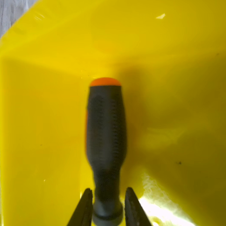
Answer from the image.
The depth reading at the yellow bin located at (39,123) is 11.1 cm.
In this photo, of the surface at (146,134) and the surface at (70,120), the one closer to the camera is the surface at (146,134).
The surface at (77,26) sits 7.0 cm from the camera.
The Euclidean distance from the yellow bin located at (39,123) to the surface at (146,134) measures 8.3 cm.
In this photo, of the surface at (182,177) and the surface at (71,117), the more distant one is the surface at (71,117).
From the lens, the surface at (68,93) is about 12.6 cm away.
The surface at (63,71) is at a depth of 12.0 cm.
